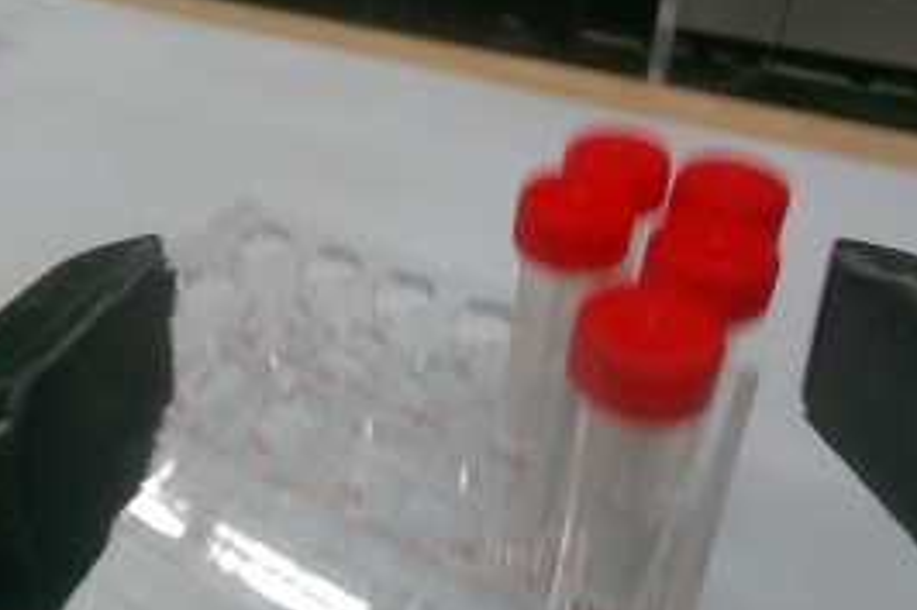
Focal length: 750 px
The real width of the red cap at (642, 363) is roughly 2.1 centimeters.
